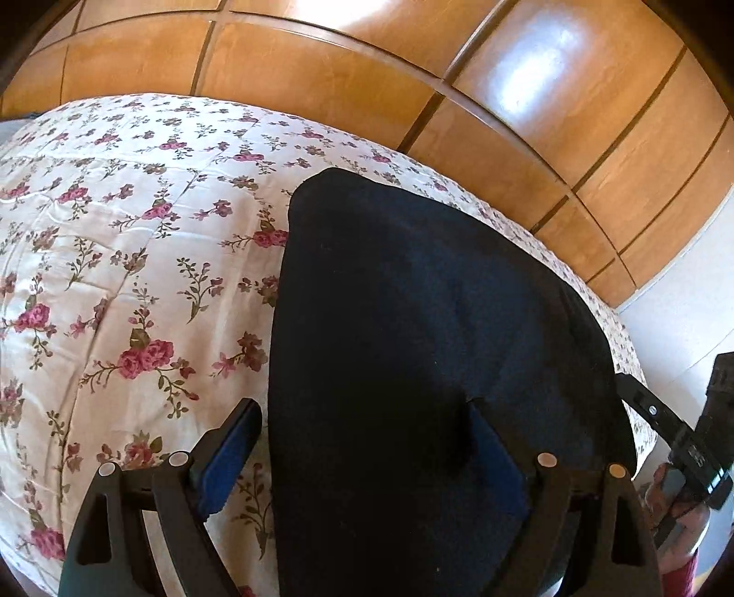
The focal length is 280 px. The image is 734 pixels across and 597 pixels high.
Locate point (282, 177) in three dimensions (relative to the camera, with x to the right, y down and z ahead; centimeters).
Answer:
(-7.4, -13.3, 23.8)

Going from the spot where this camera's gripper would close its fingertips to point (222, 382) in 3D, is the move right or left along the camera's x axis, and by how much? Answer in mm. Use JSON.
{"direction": "left", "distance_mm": 64}

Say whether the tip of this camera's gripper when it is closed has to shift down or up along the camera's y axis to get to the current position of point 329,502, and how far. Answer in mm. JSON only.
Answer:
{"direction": "down", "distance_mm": 38}

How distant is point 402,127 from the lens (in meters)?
0.41

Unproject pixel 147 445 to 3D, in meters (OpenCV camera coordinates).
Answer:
(-0.088, 0.053, 0.084)

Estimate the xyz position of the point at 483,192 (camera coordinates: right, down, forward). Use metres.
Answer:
(0.261, -0.263, 0.511)

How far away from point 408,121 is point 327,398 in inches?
18.98

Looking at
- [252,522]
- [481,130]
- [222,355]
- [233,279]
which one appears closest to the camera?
[252,522]

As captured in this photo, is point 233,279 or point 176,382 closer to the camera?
point 176,382

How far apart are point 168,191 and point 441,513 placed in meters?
0.27

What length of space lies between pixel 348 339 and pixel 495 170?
537 millimetres

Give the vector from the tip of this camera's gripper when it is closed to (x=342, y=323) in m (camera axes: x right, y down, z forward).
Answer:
(-0.008, -0.032, 0.002)

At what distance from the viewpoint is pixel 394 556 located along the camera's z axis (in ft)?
0.27

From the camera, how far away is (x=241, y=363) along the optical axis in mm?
127

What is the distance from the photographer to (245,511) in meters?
0.09

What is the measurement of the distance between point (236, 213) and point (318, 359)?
0.14m

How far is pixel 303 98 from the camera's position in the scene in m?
0.36

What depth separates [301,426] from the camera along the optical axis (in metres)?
0.11

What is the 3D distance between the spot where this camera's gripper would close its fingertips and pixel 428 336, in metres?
0.04

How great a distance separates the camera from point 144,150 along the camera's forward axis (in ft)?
0.60

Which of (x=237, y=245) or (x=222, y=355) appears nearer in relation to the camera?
(x=222, y=355)

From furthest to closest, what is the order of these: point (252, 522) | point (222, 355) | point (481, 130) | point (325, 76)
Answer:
point (481, 130) → point (325, 76) → point (222, 355) → point (252, 522)

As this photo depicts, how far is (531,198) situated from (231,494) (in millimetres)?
701

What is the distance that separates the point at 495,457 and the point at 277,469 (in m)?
0.08

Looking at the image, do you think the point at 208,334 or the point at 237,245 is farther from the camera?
the point at 237,245

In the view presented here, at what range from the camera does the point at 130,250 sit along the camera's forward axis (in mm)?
130

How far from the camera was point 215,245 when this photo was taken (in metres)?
0.16
